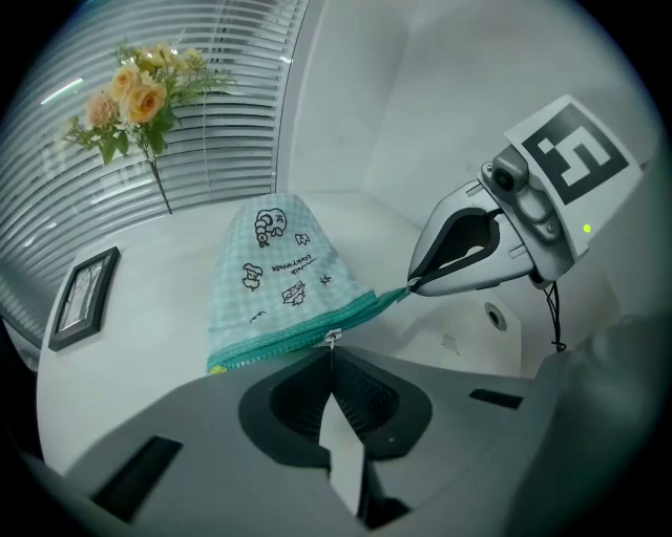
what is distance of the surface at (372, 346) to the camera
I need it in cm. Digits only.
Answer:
15.3
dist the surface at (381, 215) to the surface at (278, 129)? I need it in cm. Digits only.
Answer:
33.2
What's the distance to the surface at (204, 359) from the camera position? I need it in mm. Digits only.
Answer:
107
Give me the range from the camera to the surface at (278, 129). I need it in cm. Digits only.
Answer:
27.8
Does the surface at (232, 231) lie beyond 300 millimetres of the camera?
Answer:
no
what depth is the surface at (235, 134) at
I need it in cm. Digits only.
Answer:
24.0
